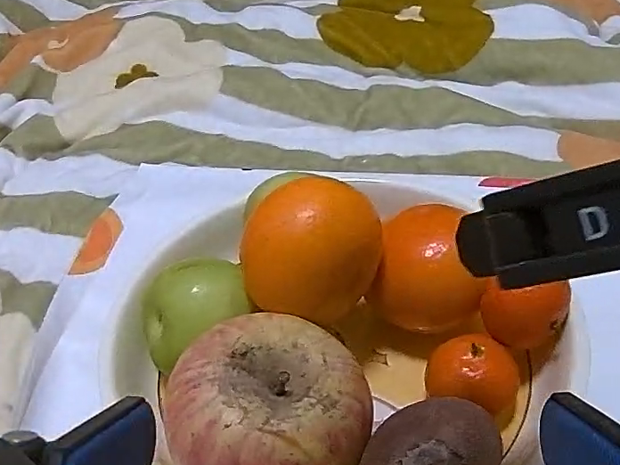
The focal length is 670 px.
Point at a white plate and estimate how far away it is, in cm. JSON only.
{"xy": [127, 373], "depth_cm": 26.1}
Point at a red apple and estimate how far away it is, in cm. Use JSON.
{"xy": [266, 417], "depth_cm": 19.9}
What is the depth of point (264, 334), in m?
0.22
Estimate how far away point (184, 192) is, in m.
0.40
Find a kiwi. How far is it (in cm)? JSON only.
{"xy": [429, 461], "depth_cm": 19.2}
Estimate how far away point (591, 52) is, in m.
0.81
